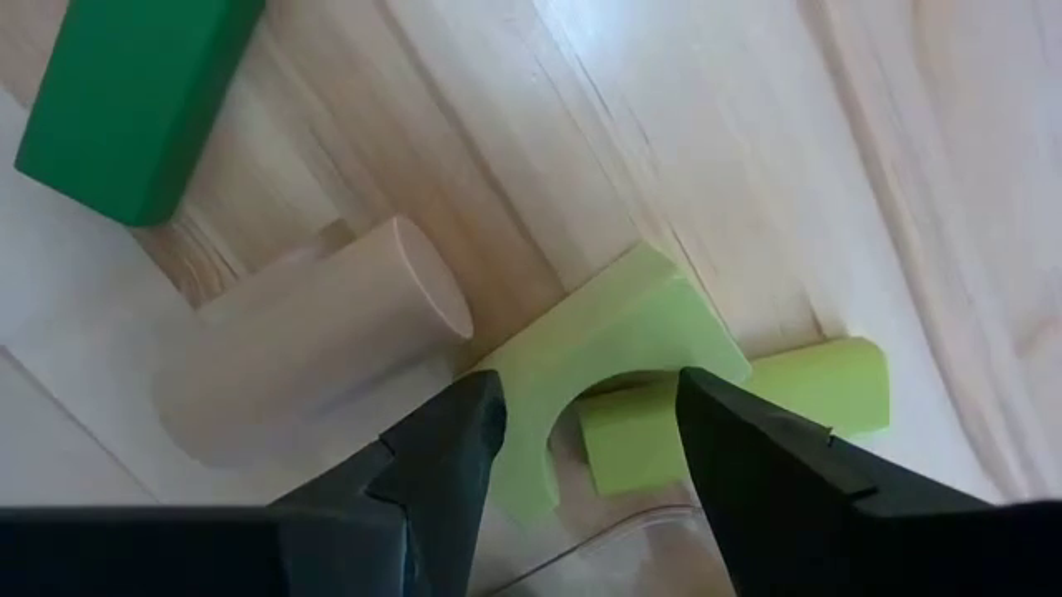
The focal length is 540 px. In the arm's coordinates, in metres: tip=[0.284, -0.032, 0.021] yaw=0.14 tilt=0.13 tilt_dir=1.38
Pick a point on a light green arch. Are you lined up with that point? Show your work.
Light green arch: at (606, 359)
Going straight down, the gripper lands at: (595, 390)
Offset right in the image ~ 0.002 m
Offset up in the image ~ 0.007 m
Image right, in the arm's axes = (cos(yaw), sin(yaw)) = (cos(0.14), sin(0.14)) = (0.990, 0.140)
Image up, in the arm's axes = (-sin(yaw), cos(yaw)) = (-0.140, 0.990)
Move = offset right * image right + offset up * image up = 0.002 * (0.990, 0.140) + 0.007 * (-0.140, 0.990) = (0.001, 0.007) m
Target = tip + move = (0.284, -0.032) + (0.001, 0.007) = (0.285, -0.025) m
Length of the move = sqrt(0.001**2 + 0.007**2) = 0.007 m
Lined up (within 0.02 m)? 0.007 < 0.02, so yes
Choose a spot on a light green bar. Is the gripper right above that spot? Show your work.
Light green bar: at (832, 387)
Going straight down, the gripper lands at: (595, 390)
Offset right in the image ~ 0.060 m
Offset up in the image ~ -0.007 m
Image right, in the arm's axes = (cos(yaw), sin(yaw)) = (cos(0.14), sin(0.14)) = (0.990, 0.140)
Image up, in the arm's axes = (-sin(yaw), cos(yaw)) = (-0.140, 0.990)
Move = offset right * image right + offset up * image up = 0.060 * (0.990, 0.140) + (-0.007) * (-0.140, 0.990) = (0.060, 0.001) m
Target = tip + move = (0.284, -0.032) + (0.060, 0.001) = (0.344, -0.031) m
Length of the move = sqrt(0.060**2 + 0.001**2) = 0.060 m
Lined up (within 0.02 m)? 0.060 >= 0.02, so no
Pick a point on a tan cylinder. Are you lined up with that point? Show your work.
Tan cylinder: at (299, 339)
Going straight down, the gripper lands at: (595, 390)
Offset right in the image ~ -0.059 m
Offset up in the image ~ 0.010 m
Image right, in the arm's axes = (cos(yaw), sin(yaw)) = (cos(0.14), sin(0.14)) = (0.990, 0.140)
Image up, in the arm's axes = (-sin(yaw), cos(yaw)) = (-0.140, 0.990)
Move = offset right * image right + offset up * image up = -0.059 * (0.990, 0.140) + 0.010 * (-0.140, 0.990) = (-0.060, 0.002) m
Target = tip + move = (0.284, -0.032) + (-0.060, 0.002) = (0.224, -0.030) m
Length of the move = sqrt((-0.060)**2 + 0.002**2) = 0.060 m
Lined up (within 0.02 m)? 0.060 >= 0.02, so no
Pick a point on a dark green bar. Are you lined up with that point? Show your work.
Dark green bar: at (135, 92)
Going straight down, the gripper lands at: (595, 390)
Offset right in the image ~ -0.090 m
Offset up in the image ~ 0.058 m
Image right, in the arm's axes = (cos(yaw), sin(yaw)) = (cos(0.14), sin(0.14)) = (0.990, 0.140)
Image up, in the arm's axes = (-sin(yaw), cos(yaw)) = (-0.140, 0.990)
Move = offset right * image right + offset up * image up = -0.090 * (0.990, 0.140) + 0.058 * (-0.140, 0.990) = (-0.097, 0.045) m
Target = tip + move = (0.284, -0.032) + (-0.097, 0.045) = (0.187, 0.013) m
Length of the move = sqrt((-0.097)**2 + 0.045**2) = 0.107 m
Lined up (within 0.02 m)? 0.107 >= 0.02, so no
